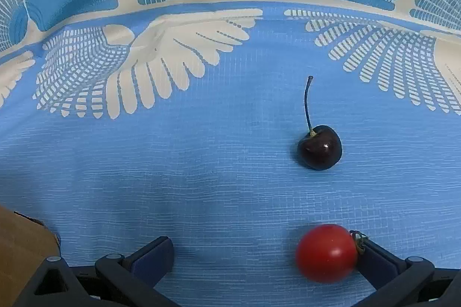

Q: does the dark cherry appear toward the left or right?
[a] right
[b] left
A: [a]
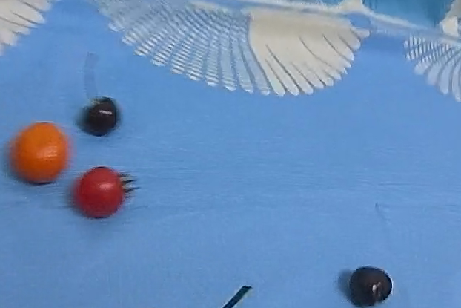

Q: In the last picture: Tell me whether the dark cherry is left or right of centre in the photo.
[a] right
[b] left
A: [b]
